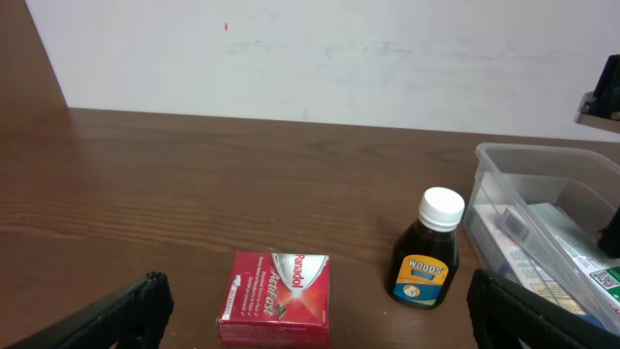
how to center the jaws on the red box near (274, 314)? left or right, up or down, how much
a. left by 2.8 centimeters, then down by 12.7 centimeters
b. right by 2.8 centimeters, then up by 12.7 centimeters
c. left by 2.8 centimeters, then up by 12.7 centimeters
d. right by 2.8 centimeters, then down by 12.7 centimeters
a. left by 2.8 centimeters, then down by 12.7 centimeters
